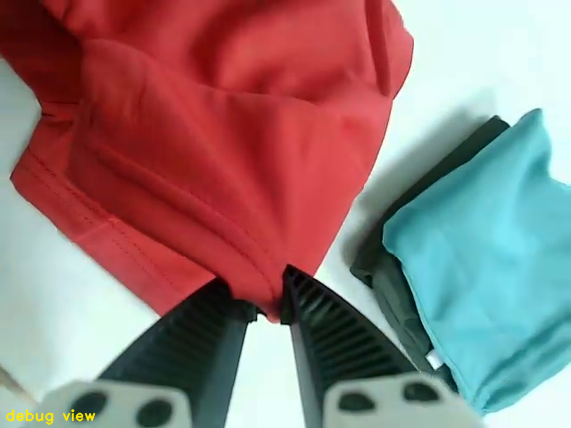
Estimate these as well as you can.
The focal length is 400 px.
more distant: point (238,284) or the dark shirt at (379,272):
The dark shirt at (379,272).
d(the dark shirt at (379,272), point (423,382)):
15.8 cm.
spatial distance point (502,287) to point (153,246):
21.3 cm.
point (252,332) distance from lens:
23.5 cm.
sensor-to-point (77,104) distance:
17.7 cm.
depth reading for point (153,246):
19.7 cm.
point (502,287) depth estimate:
25.7 cm.
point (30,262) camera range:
18.8 cm.
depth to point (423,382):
7.8 cm.
